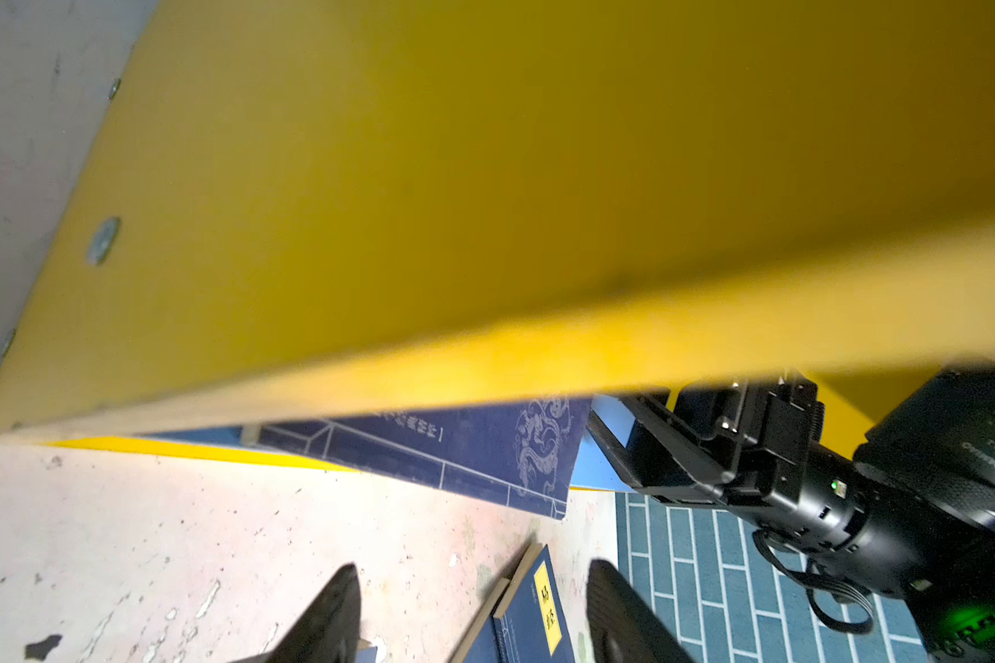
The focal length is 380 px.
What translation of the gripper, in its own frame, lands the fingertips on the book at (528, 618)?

63 mm right, 337 mm down and 189 mm forward in the hand's frame.

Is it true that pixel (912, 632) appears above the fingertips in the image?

No.

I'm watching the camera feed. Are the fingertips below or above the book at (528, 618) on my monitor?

In the shot, the fingertips are above the book at (528, 618).

